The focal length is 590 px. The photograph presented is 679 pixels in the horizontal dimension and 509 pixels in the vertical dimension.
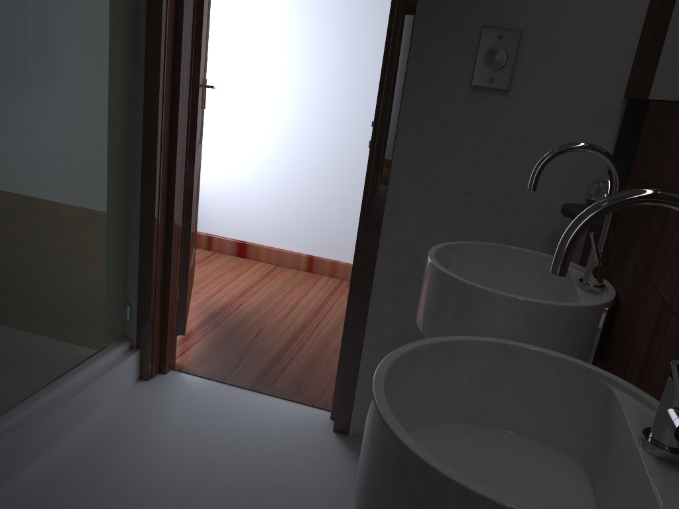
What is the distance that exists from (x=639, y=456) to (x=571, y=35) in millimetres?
1261

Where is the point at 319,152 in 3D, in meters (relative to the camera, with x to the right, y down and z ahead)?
(-0.12, -0.61, 3.51)

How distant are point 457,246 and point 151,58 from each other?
119 cm

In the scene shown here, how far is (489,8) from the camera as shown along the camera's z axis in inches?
64.6

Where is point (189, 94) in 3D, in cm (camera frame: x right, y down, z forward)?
(-53, -57, 210)

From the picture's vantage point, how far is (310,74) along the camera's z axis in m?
3.40

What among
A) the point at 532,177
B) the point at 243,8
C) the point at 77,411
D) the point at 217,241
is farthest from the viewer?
the point at 217,241

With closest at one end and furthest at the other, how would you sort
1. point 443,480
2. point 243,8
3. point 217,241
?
point 443,480, point 243,8, point 217,241

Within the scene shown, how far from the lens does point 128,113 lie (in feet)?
6.49

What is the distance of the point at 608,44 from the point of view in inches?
62.5

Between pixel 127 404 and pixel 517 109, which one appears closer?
pixel 517 109

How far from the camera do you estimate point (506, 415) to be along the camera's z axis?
97 centimetres

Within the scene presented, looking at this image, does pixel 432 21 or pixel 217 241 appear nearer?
pixel 432 21

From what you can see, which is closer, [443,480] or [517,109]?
[443,480]

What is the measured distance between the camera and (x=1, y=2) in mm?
1405

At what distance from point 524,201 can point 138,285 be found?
4.56ft

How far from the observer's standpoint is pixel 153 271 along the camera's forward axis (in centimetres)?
215

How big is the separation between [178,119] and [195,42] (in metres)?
0.28

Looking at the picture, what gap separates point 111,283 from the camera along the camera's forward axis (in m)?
2.08

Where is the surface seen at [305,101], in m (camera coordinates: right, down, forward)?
(-0.20, -0.90, 3.45)

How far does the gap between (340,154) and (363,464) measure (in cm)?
286

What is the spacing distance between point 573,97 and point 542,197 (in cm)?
29

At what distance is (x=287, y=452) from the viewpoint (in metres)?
1.98
